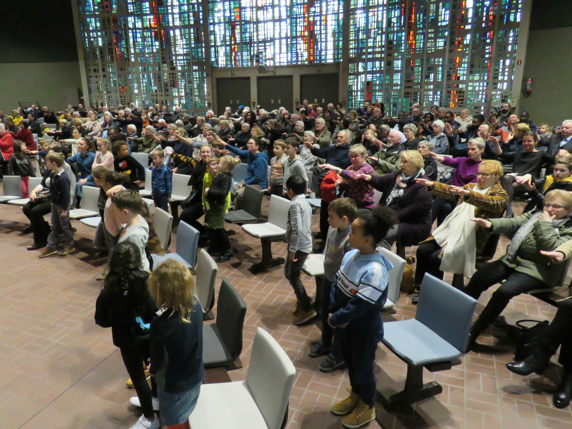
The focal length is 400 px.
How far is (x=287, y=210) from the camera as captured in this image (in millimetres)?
5577

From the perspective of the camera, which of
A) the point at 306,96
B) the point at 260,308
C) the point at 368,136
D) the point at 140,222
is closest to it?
the point at 140,222

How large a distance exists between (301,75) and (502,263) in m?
17.1

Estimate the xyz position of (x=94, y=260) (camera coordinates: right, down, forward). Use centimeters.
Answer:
(-290, 69, 598)

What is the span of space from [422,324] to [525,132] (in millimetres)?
4509

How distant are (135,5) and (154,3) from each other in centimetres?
105

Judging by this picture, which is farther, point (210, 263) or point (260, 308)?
point (260, 308)

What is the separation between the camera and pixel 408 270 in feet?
16.1

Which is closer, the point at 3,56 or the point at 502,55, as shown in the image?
the point at 502,55

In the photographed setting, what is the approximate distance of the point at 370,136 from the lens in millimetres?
6457

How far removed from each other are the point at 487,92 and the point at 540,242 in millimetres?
13964

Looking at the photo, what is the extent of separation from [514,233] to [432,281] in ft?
4.11

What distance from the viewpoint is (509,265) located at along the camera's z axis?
12.6 feet

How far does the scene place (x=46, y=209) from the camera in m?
6.32

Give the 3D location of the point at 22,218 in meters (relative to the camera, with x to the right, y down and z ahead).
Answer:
(-5.31, 0.08, 7.92)

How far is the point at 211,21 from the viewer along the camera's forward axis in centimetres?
1937

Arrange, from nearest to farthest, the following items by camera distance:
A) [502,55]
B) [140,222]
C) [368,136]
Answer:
1. [140,222]
2. [368,136]
3. [502,55]

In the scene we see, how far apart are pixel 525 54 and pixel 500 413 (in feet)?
50.1

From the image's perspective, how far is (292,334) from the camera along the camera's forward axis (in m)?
4.13

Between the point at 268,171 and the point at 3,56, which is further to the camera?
the point at 3,56

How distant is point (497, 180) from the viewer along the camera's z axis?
427 cm

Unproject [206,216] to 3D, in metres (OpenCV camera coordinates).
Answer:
(-1.13, 0.03, 5.73)

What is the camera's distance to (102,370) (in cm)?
359
